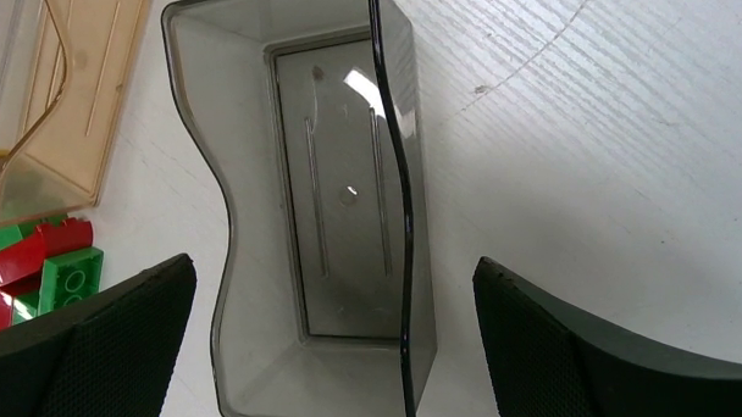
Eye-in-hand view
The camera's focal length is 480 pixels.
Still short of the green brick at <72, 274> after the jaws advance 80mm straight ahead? no
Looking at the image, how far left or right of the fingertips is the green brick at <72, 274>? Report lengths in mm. 152 left
